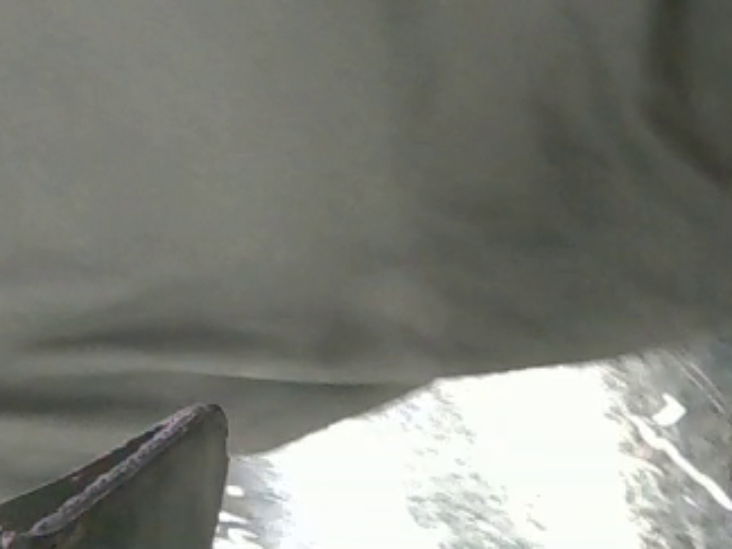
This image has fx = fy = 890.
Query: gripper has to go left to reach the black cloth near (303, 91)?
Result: Yep.
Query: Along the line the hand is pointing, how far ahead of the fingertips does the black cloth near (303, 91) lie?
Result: Around 8.0 centimetres.
